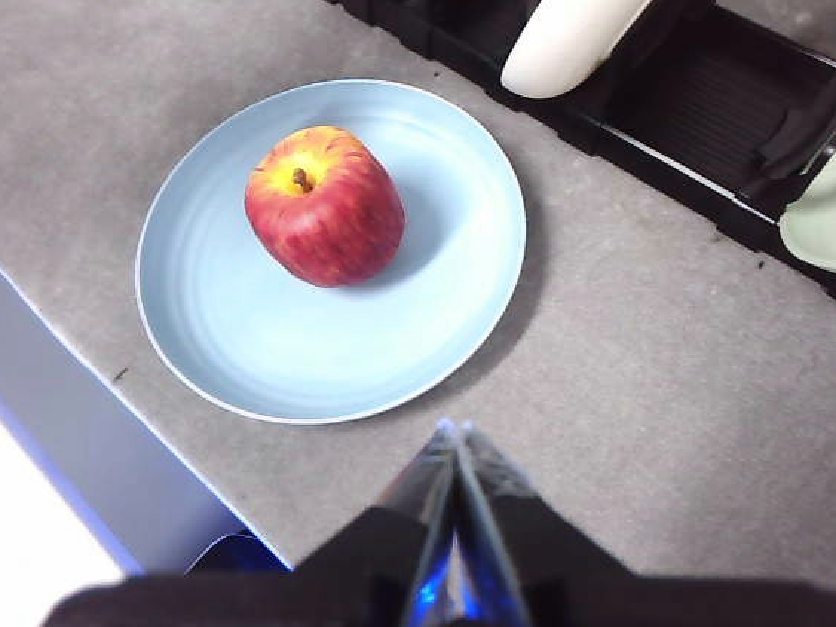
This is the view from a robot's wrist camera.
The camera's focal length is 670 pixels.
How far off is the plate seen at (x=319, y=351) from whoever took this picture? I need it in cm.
Approximately 33.6 cm
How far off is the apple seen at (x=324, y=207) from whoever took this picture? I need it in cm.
Approximately 29.4 cm
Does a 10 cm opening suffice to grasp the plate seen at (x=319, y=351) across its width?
No
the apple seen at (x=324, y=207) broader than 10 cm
No
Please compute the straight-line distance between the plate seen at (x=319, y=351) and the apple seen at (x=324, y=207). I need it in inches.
Approximately 3.1 in
